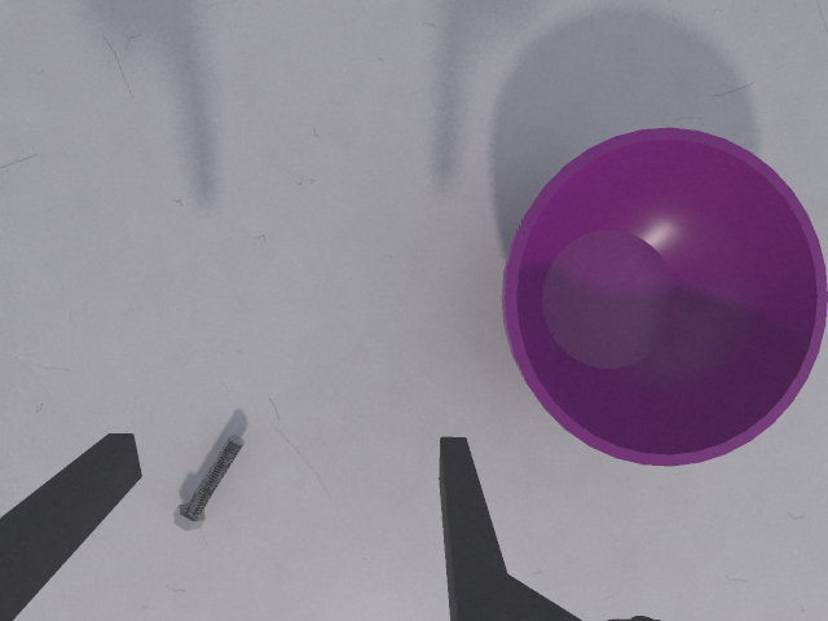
Relative distance to fingertips: is the bolt or the bowl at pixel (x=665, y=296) closer? Should be the bolt.
Before grasping the spot at pixel (x=362, y=264), what lateral and vertical alignment move is needed? (Unit: cm) 0.9 cm to the right and 2.8 cm up in the tool frame.
Estimate the sideways and vertical offset of the spot at pixel (x=97, y=88) from the gripper's line of sight. (Unit: cm) Adjust 7.0 cm to the left and 8.0 cm up.
Side of the spot at pixel (x=765, y=510) with respect to the end effector: left or right? Looks like right.
